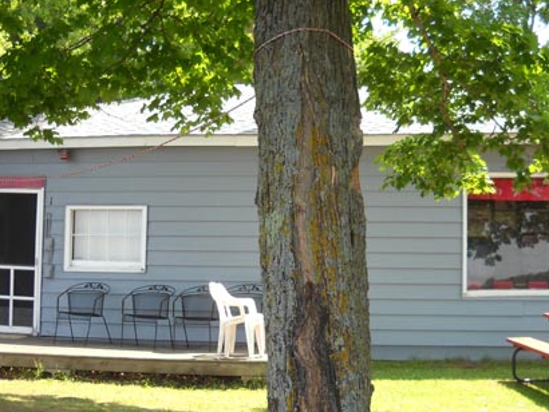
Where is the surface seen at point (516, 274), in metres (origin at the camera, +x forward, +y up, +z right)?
(12.25, -1.02, 3.57)

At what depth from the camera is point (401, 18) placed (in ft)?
29.5

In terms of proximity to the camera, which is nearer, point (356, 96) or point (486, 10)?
point (356, 96)

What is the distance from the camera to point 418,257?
1217cm

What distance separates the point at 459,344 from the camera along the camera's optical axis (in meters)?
12.1

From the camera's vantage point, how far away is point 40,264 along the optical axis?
13.0 meters

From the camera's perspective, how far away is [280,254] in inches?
178

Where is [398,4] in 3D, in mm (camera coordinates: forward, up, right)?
(8797, 2104, 1295)

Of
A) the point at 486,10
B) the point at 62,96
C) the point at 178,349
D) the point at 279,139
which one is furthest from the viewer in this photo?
the point at 178,349

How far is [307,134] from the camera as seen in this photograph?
4567 millimetres

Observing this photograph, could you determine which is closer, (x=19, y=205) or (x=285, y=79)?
(x=285, y=79)

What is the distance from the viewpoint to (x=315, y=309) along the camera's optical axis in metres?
4.42

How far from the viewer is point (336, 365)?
4.43 metres

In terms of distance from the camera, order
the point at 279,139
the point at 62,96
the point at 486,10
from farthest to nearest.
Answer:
the point at 486,10 → the point at 62,96 → the point at 279,139

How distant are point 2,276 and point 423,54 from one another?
26.8 feet

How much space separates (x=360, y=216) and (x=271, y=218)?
508 mm

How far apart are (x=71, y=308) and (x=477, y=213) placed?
6271 millimetres

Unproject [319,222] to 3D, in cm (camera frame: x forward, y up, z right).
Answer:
(449, -9, 24)

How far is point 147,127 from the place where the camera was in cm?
1286

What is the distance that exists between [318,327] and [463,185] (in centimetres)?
527

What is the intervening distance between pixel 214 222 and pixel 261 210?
7.90 m

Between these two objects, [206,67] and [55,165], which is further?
[55,165]

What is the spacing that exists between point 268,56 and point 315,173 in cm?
76
